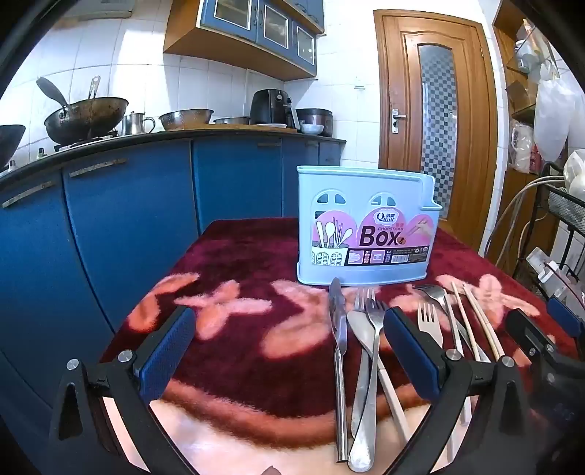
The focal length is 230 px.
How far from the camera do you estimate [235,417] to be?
0.371ft

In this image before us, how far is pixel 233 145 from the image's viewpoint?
27.81 inches

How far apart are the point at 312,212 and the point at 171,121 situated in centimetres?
73.8

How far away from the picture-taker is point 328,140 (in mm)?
1335

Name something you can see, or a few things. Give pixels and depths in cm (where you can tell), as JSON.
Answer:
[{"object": "wok", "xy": [86, 117]}, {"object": "beige fork", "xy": [431, 325], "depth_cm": 18.4}, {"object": "metal knife", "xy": [338, 329], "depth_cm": 19.0}, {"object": "dark red cloth", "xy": [234, 263], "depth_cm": 32.8}]

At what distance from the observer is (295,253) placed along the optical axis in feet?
1.19

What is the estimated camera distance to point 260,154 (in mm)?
839

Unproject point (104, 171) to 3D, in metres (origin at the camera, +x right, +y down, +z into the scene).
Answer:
(-0.435, -0.168, 0.368)

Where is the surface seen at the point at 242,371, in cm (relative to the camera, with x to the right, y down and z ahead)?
(-3.8, 9.9, 15.1)

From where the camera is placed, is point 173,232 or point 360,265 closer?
point 360,265

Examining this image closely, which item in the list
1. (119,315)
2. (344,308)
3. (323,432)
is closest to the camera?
(323,432)

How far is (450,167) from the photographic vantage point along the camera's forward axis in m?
1.20

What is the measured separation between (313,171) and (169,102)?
111.0 cm

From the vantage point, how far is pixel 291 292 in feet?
0.85

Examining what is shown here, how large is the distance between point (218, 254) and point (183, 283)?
9.9 centimetres

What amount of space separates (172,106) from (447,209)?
6.044 feet

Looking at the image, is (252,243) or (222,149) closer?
(252,243)

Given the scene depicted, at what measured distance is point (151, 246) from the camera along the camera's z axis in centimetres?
53.6
